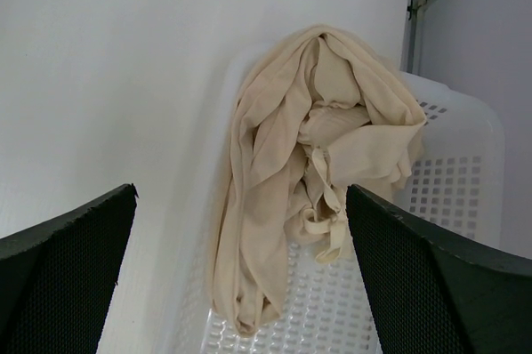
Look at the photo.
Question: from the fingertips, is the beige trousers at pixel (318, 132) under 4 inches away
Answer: Nope

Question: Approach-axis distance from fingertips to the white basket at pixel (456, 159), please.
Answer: 5.2 inches

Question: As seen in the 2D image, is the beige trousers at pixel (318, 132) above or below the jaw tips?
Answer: Above

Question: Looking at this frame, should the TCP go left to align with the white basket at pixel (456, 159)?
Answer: Nope

